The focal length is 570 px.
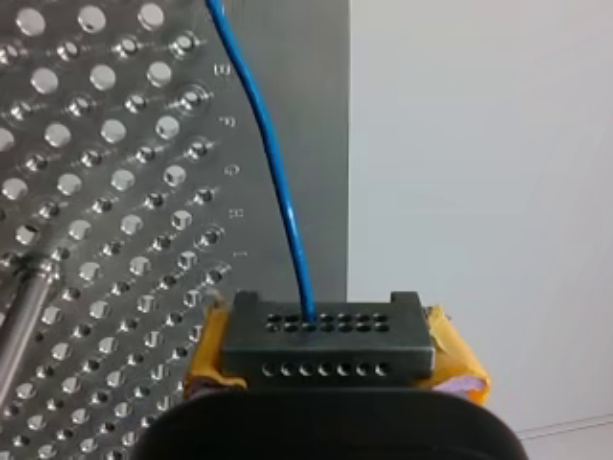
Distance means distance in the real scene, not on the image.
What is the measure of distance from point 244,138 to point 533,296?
3.494 feet

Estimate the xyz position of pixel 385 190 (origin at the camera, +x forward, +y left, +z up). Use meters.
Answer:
(0.908, -0.125, 0.062)

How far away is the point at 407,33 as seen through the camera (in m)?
0.76

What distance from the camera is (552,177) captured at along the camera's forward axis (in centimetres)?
103.7

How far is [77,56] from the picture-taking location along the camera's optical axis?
0.684 feet

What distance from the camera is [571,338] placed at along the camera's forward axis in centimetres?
124.4

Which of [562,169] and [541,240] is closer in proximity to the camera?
[562,169]

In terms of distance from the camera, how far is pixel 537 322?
1.20 m

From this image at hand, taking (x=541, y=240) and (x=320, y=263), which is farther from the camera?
(x=541, y=240)

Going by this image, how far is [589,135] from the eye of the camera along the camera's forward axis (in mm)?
1006

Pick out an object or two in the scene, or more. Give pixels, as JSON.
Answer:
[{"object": "cable", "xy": [278, 183]}]

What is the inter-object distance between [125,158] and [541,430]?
138.2 cm

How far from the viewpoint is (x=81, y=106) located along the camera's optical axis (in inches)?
8.52

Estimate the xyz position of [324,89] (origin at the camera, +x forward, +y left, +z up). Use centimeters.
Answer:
(22.9, -0.7, 5.5)

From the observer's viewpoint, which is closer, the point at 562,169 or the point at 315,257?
the point at 315,257

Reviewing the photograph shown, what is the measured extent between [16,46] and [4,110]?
0.02 m

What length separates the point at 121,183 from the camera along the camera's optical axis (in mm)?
232

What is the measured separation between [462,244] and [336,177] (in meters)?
0.83
